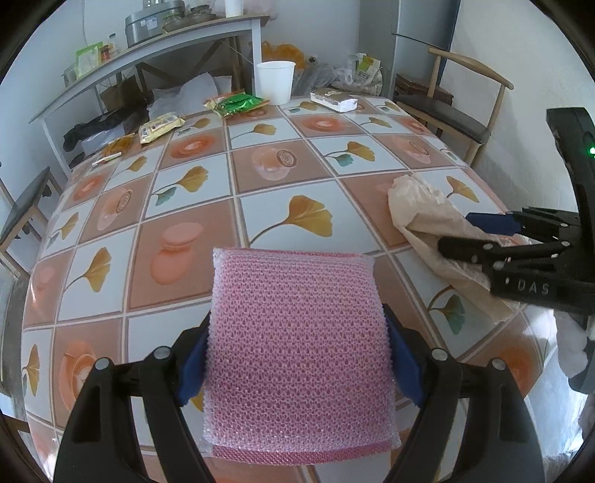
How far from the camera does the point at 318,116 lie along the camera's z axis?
13.14 inches

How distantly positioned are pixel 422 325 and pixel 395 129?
12.79 inches

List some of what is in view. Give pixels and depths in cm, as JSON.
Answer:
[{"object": "pink sponge", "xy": [297, 348], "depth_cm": 8.4}]

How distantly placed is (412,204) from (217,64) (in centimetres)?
173.8

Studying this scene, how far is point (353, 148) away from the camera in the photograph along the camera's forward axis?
26.0cm

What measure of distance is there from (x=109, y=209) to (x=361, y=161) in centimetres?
30.2

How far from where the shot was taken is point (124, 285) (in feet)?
0.465

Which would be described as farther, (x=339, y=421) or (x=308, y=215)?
(x=308, y=215)

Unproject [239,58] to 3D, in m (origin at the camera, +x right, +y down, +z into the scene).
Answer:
(-0.387, -1.288, 1.091)

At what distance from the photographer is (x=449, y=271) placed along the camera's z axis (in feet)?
0.455

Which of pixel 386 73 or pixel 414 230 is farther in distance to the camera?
pixel 386 73

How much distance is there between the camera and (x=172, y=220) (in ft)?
0.602

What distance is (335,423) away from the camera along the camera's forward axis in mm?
67

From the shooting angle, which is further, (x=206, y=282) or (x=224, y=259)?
(x=206, y=282)

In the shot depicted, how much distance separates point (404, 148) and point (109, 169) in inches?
18.15

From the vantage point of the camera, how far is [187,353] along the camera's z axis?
0.070 m

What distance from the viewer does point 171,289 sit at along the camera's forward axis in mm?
142

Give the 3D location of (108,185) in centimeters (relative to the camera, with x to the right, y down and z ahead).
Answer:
(-27.0, -9.3, 23.4)
